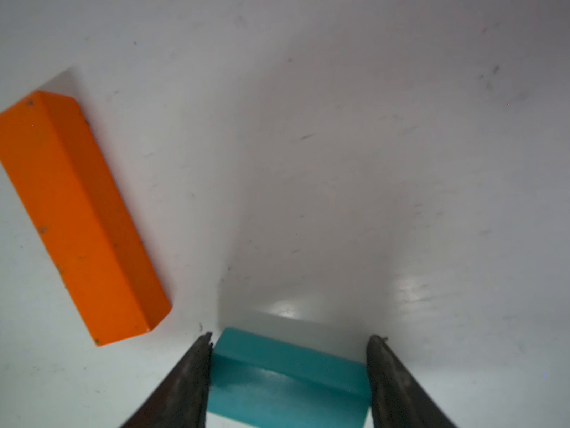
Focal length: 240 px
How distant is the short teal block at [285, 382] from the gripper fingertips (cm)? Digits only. 1.3
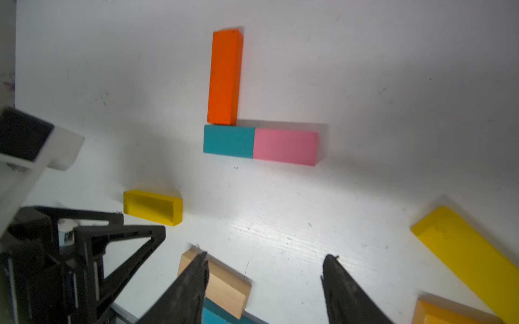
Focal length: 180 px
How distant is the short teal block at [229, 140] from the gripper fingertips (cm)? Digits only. 11.3
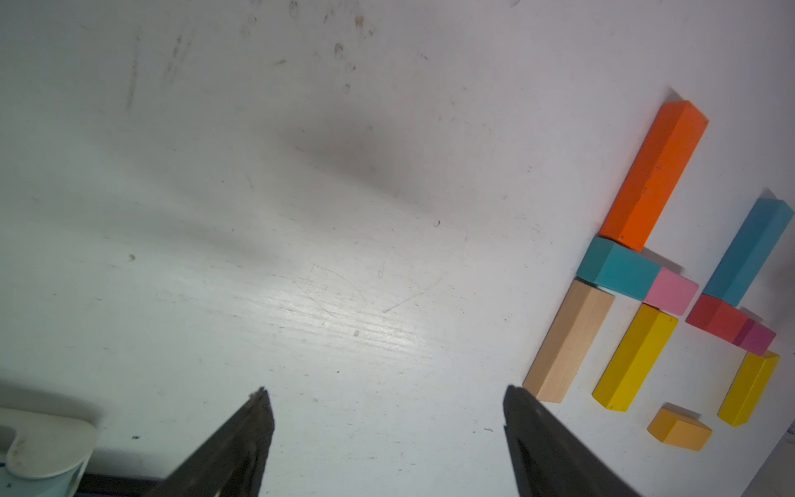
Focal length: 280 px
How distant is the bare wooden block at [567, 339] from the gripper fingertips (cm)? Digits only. 16.1
